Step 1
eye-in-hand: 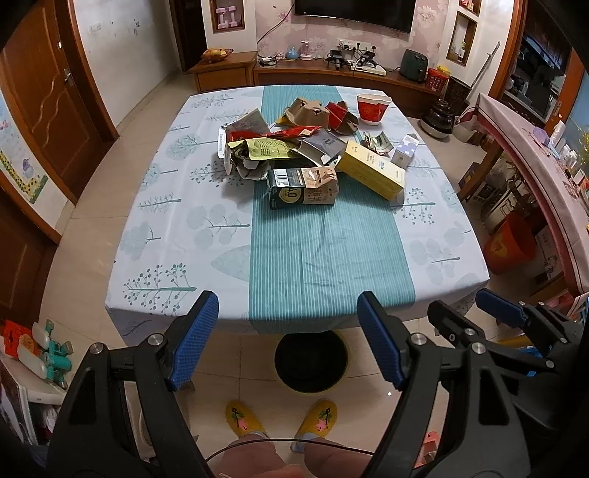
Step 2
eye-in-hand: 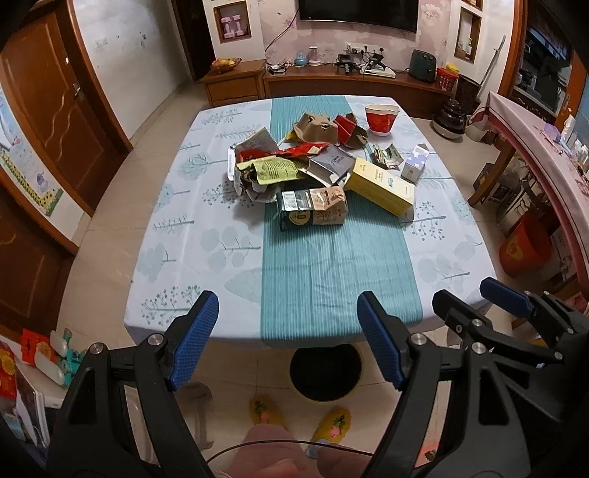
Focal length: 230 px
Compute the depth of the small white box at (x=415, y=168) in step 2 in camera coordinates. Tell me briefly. 37.6 cm.
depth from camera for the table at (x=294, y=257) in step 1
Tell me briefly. Close to 30.7 cm.
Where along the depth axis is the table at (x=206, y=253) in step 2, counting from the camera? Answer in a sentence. The table at (x=206, y=253) in step 2 sits about 34.6 cm away.
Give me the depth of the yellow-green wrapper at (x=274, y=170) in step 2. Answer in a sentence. I'd say 34.4 cm.
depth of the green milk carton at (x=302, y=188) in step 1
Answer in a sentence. It's about 32.3 cm away.
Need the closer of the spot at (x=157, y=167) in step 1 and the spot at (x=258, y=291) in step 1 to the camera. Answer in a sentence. The spot at (x=258, y=291) in step 1 is closer.
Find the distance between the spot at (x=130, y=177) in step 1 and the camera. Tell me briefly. About 133.3 cm from the camera.
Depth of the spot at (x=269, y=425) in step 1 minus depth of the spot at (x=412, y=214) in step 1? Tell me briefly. Estimated 30.3 cm.
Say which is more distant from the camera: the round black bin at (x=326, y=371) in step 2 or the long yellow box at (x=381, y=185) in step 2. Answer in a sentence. The round black bin is deeper.
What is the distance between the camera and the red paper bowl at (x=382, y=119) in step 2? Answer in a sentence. It's about 44.8 cm away.
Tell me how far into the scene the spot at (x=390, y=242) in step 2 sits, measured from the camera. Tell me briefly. Depth: 33.2 cm.
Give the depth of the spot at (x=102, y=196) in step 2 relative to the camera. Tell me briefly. Looks like 150.3 cm.
